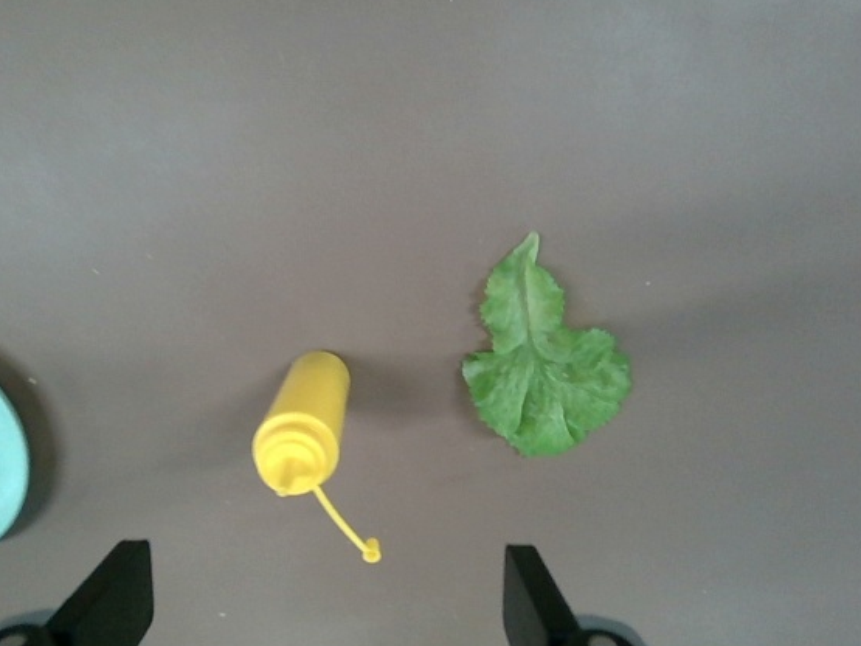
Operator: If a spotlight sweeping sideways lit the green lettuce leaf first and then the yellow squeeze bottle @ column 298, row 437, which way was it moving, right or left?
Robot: left
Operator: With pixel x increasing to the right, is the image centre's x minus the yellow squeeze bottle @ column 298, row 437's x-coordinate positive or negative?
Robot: positive
